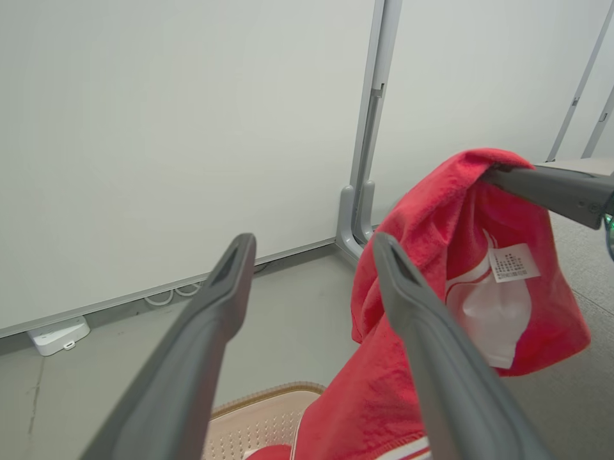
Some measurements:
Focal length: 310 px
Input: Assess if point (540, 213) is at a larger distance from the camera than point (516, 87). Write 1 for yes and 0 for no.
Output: 0
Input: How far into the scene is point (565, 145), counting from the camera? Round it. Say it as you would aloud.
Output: one hundred twenty-nine centimetres
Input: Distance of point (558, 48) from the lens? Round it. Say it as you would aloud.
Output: one hundred centimetres
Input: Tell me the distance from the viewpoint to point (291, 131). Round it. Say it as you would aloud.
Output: sixty-eight centimetres
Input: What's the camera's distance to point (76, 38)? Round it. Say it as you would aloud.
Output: forty-four centimetres
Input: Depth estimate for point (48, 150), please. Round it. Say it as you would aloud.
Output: forty-nine centimetres
